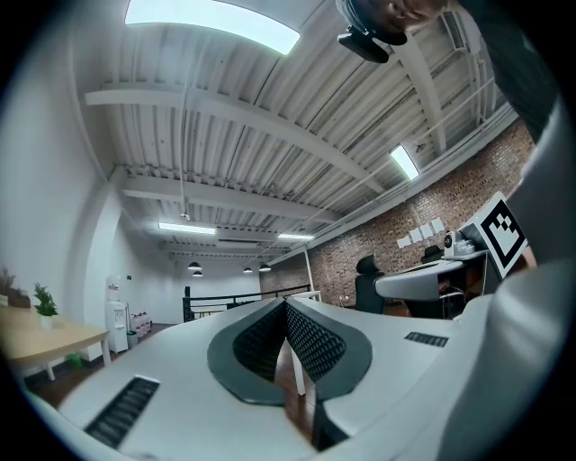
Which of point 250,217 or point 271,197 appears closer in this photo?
point 271,197

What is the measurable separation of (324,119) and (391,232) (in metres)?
3.186

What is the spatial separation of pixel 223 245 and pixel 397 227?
540.1 cm

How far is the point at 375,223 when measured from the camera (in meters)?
3.457

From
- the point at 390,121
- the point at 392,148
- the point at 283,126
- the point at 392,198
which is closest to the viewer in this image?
the point at 283,126

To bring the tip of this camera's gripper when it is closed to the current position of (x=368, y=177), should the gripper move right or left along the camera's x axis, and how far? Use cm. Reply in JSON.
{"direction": "right", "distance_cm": 153.7}

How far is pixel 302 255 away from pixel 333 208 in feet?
8.749

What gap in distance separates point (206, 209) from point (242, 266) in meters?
4.106

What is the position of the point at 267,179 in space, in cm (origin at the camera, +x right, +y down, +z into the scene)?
(-34.9, -91.5, 254.8)

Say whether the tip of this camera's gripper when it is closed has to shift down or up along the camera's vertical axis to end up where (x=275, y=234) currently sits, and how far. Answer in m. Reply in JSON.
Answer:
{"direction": "down", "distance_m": 0.260}

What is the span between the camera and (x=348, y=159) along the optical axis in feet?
6.727

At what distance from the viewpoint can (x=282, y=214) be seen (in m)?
3.147

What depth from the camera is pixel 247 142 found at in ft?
5.751

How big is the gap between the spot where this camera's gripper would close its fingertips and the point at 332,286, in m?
5.115

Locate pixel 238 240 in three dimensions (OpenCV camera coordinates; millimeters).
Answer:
(-1694, 518, 4646)

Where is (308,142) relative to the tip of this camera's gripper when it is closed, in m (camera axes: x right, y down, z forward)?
(0.288, -1.148, 1.479)

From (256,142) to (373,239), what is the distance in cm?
377.0

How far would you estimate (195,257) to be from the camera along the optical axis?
17.794 ft

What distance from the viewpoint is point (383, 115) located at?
1434mm

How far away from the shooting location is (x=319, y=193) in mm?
3215

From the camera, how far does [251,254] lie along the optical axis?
19.533 ft

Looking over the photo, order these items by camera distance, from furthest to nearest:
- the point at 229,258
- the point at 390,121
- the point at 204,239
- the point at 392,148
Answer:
the point at 229,258
the point at 204,239
the point at 392,148
the point at 390,121

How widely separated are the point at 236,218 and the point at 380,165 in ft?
12.589

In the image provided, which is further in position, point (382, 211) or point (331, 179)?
point (382, 211)

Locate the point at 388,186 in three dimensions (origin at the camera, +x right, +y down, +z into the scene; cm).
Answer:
(277.2, -106.8, 305.9)

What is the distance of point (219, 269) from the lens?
5739mm

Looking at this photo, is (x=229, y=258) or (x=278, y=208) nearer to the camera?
(x=278, y=208)
